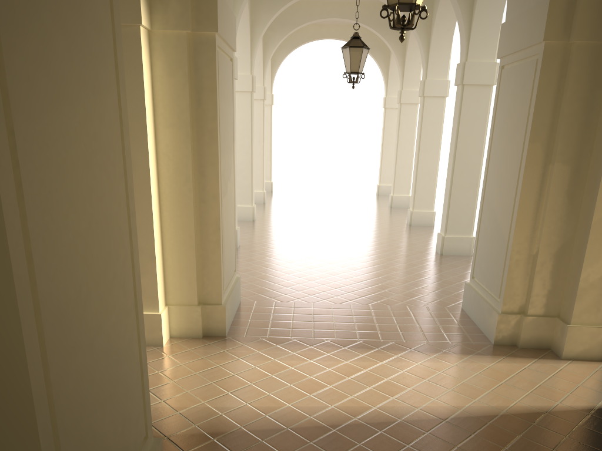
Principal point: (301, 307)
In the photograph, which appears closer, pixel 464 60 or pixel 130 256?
pixel 130 256

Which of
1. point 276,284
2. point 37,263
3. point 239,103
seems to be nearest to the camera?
point 37,263

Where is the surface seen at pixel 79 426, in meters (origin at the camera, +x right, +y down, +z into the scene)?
(-1.07, 0.57, 2.48)

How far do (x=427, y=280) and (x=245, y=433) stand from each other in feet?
19.6

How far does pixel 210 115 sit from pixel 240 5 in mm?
5675

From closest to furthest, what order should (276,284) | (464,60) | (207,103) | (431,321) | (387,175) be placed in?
1. (207,103)
2. (431,321)
3. (276,284)
4. (464,60)
5. (387,175)

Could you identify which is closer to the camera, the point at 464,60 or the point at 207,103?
the point at 207,103

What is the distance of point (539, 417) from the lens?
16.5ft

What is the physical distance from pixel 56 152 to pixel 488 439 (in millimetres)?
4101

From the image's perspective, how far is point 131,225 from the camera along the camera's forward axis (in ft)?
10.3

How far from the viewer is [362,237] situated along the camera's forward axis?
43.8ft

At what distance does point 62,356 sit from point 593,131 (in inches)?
237

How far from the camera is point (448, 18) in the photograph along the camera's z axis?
1319cm

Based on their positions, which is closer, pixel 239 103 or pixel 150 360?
pixel 150 360

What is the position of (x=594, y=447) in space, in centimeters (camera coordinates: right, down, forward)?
(260, 124, 456)

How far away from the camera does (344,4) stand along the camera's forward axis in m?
16.9

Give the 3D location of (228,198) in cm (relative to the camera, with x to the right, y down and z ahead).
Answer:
(-97, -146, 691)

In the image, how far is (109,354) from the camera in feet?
9.29

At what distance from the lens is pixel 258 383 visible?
553 cm

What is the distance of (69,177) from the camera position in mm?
2302

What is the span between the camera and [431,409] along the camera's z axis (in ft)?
16.7

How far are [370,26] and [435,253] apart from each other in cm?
967

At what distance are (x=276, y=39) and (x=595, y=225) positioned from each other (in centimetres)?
1455
